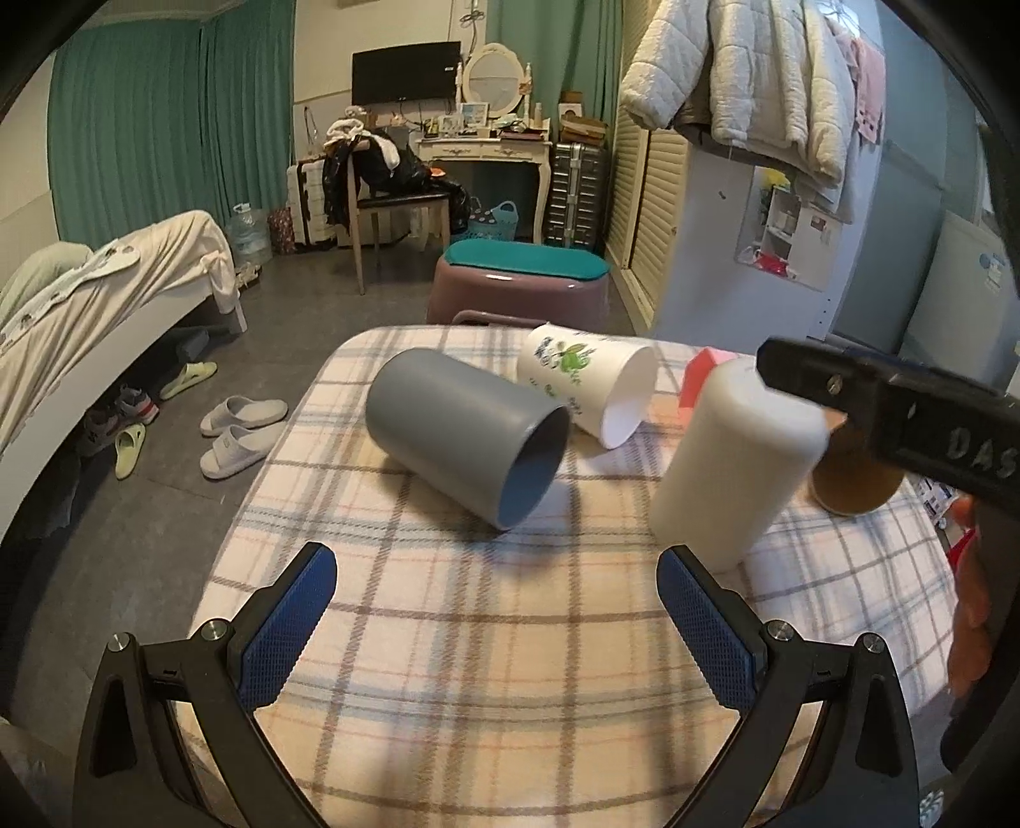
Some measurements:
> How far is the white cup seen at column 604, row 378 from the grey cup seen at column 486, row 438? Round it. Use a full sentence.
The distance from the white cup seen at column 604, row 378 to the grey cup seen at column 486, row 438 is 9cm.
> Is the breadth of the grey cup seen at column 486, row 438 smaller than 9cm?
Yes.
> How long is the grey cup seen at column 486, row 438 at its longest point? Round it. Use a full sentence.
The physical length of the grey cup seen at column 486, row 438 comes to roughly 12cm.
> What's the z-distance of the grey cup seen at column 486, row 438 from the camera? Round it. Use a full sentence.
From where the picture was taken, the grey cup seen at column 486, row 438 is about 17cm away.
